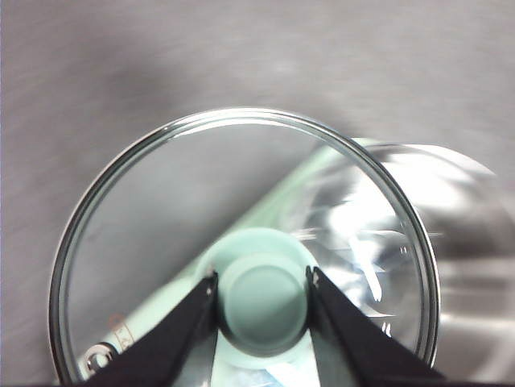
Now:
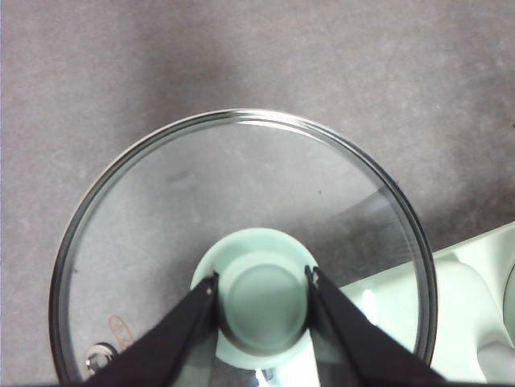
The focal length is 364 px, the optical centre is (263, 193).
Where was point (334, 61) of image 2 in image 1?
[57, 102]
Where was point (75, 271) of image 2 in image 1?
moved
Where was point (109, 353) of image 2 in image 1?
moved
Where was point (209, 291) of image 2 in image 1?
on the gripper
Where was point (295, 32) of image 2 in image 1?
[7, 88]
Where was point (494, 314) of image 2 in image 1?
hidden
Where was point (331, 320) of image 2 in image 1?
on the gripper
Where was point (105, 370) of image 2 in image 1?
on the gripper
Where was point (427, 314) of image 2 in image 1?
moved
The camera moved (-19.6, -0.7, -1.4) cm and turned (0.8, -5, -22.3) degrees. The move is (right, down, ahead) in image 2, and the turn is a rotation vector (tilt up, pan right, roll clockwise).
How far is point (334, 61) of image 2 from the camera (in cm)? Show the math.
In image 1: (57, 102)
Lens distortion: small
With the camera's turn undone = (57, 102) rotated by (-0.8, 5, 22.3) degrees = (143, 48)
Parallax in x = 143 - 334 = -191 px
Pixels from centre = 143 - 263 = -120 px
Depth = (focal length × move right - pixels from centre × move ahead) / parallax = (364 × (-19.6) - (-120) × (-1.4)) / (-191) = (-7134.4 - 168) / (-191) = -7302.4 / (-191) = 38.2 cm
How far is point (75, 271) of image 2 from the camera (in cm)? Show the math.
In image 1: it moved, so can't triangulate
Depth by eye ≈ 15.0 cm
